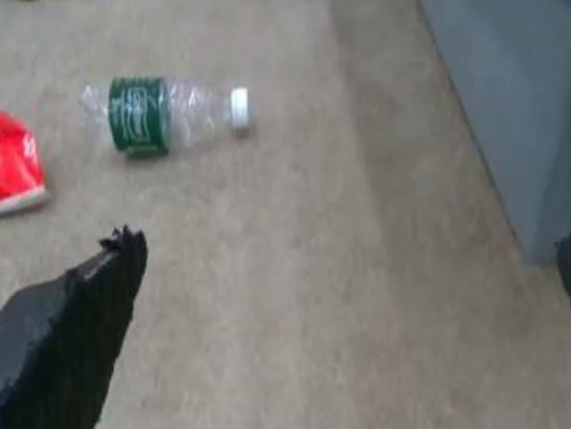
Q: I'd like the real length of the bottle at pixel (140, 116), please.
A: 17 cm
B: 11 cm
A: A
